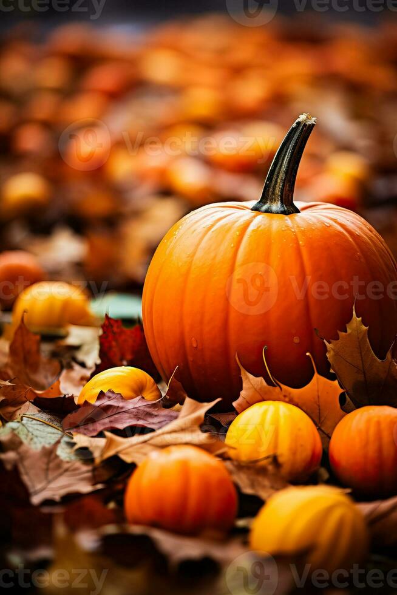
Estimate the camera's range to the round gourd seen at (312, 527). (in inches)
Roughly 25.3 in from the viewpoint.
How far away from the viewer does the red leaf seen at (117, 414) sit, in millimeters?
795 mm from the camera.
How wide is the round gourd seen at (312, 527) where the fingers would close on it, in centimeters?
Just about 7.6 cm.
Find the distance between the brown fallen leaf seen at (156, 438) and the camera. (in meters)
Its depth is about 0.758 m.
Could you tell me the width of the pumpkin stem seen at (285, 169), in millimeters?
Somewhere near 24 mm.
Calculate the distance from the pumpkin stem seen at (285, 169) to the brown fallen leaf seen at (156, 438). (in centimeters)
28.7 cm
